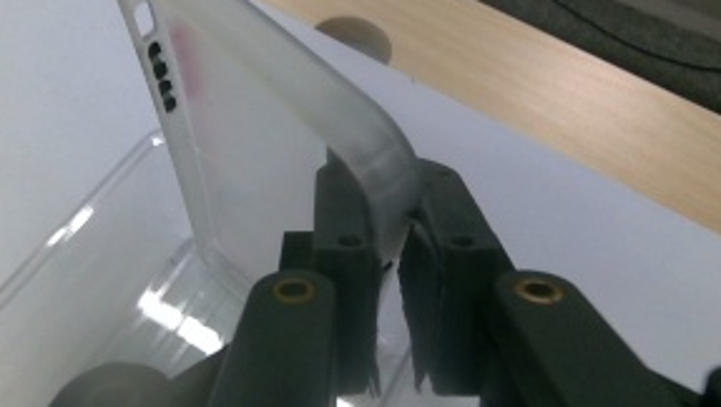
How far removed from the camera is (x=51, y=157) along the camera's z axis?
0.764ft

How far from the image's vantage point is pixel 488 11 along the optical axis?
0.350 metres

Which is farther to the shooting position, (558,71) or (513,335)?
(558,71)

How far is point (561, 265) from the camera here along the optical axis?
24.4cm

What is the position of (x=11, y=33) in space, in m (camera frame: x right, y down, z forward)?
(-0.176, -0.085, 0.261)

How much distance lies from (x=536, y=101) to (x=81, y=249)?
9.83 inches

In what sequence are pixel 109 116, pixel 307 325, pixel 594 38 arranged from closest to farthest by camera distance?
pixel 307 325 → pixel 109 116 → pixel 594 38

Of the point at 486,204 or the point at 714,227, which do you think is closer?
the point at 486,204

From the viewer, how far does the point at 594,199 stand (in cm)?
26.2

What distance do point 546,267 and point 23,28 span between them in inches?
10.94

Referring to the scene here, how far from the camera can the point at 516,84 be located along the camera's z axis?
32.2cm

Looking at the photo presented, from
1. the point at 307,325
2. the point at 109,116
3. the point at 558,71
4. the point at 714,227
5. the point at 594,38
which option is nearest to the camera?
the point at 307,325

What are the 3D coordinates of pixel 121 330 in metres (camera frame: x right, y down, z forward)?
(-0.090, 0.047, 0.203)

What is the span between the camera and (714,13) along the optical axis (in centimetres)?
137.1

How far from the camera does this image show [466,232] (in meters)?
0.081

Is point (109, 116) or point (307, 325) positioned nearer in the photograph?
point (307, 325)

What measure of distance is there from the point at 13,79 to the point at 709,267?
1.095 feet

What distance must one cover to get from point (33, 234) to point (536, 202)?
0.716 feet

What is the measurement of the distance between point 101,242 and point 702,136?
0.325 metres

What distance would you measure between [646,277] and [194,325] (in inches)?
7.59

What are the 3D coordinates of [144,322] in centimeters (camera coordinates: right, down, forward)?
(-8.2, 4.5, 20.6)

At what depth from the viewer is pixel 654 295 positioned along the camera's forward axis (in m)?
0.243

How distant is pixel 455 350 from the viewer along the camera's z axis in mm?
82
